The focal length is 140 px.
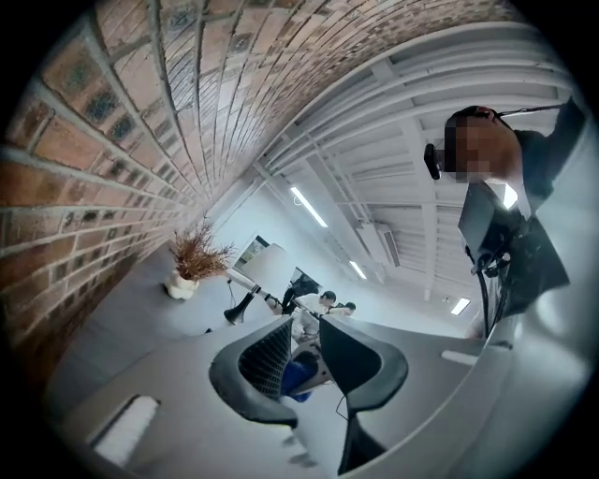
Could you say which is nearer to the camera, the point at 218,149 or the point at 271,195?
the point at 218,149

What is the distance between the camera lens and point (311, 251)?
423.4 cm

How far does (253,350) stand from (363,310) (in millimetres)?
4757

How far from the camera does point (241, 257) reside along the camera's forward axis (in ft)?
11.593

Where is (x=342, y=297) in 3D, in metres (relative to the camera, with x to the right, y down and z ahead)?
(1.324, 1.842, 4.443)

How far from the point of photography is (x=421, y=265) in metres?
2.779

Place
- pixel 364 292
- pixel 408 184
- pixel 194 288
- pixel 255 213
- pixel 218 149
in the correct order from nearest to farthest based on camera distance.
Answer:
pixel 194 288
pixel 218 149
pixel 408 184
pixel 255 213
pixel 364 292

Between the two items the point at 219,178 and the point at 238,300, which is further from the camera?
the point at 219,178

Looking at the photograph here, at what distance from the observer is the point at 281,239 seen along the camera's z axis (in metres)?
3.856

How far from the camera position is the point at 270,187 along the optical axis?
3.183m

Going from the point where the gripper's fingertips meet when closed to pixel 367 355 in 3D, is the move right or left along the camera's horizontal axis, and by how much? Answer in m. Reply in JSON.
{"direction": "right", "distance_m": 0.025}

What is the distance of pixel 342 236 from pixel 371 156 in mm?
2222

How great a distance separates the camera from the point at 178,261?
34.4 centimetres

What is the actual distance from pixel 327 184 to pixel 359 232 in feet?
4.084

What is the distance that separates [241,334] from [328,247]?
4.144m

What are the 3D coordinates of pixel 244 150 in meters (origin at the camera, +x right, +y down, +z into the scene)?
(-0.494, -0.790, 1.042)

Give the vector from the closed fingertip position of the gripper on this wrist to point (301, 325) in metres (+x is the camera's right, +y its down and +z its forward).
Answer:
(-0.014, 1.120, 1.711)

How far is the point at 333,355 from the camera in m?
0.085

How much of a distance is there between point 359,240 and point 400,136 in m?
2.353

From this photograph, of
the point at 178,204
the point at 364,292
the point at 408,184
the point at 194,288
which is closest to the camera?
the point at 194,288

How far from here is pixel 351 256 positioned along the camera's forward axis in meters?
4.270

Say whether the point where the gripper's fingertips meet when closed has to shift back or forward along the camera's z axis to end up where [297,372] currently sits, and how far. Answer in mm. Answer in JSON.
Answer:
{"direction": "forward", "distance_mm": 125}

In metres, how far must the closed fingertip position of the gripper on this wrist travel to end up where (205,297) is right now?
0.598

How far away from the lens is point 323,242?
4.022 metres

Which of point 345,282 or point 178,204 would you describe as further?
point 345,282

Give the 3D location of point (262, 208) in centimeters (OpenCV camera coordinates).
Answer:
(-103.5, -88.0, 355.4)

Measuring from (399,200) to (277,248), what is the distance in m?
2.261
